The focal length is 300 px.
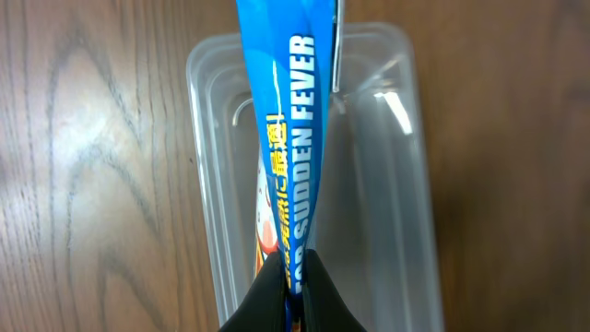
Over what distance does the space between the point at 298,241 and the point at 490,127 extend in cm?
29.9

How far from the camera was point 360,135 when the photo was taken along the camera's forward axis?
0.914 feet

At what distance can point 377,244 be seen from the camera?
28.3 centimetres

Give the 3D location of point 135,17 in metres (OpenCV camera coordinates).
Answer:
(-0.135, -0.126, 0.254)

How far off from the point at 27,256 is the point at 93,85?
0.508 feet

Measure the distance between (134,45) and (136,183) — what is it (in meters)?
0.118

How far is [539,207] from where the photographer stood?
301 mm

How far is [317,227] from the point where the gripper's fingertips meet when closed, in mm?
185

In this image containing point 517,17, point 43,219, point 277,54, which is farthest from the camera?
point 517,17

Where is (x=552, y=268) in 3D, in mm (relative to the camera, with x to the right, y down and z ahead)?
(268, 107, 305)

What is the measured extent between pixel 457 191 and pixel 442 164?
0.031 meters

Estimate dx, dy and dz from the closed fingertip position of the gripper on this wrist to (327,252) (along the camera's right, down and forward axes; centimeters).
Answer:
(3.3, 4.6, 18.3)

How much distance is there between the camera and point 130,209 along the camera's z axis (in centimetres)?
25.8

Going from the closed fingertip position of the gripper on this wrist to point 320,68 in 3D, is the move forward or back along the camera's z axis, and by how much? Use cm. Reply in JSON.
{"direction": "back", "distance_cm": 2.4}

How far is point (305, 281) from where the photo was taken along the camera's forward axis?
0.238 feet

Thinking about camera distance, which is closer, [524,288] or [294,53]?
[294,53]

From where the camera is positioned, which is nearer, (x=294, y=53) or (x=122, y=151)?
(x=294, y=53)

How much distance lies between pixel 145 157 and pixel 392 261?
0.246m

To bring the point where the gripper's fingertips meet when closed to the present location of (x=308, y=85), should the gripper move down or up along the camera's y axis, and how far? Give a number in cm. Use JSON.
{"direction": "up", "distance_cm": 5.3}

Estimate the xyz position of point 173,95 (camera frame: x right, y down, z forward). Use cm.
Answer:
(-10.3, -6.0, 25.9)

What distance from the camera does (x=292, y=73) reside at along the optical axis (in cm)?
6.8

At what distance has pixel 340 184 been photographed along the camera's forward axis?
10.94 inches

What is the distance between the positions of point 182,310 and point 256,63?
263 millimetres

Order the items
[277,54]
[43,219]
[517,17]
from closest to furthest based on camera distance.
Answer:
1. [277,54]
2. [43,219]
3. [517,17]

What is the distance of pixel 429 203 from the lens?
0.945 ft

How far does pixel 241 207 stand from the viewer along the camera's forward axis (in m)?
0.268
